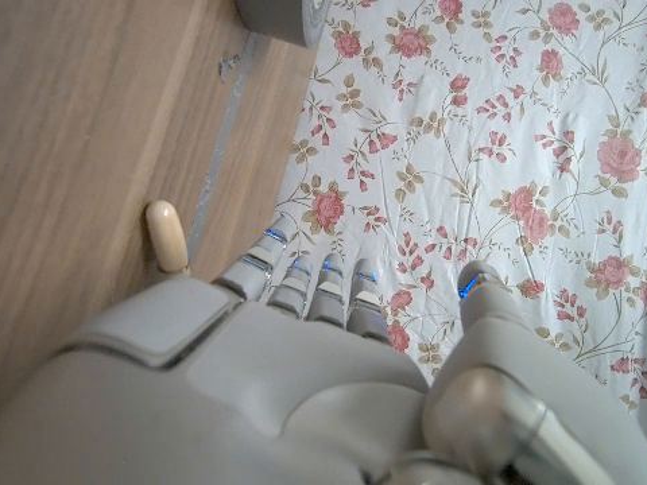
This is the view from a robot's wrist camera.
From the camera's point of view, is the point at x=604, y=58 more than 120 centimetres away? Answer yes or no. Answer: no
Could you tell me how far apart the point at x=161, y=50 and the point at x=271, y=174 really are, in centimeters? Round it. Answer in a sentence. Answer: My estimate is 28 centimetres.
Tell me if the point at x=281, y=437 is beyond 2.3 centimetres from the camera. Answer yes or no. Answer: yes
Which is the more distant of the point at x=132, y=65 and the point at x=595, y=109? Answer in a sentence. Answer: The point at x=595, y=109 is more distant.
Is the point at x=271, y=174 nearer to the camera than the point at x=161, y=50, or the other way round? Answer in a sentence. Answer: The point at x=161, y=50 is nearer the lens.
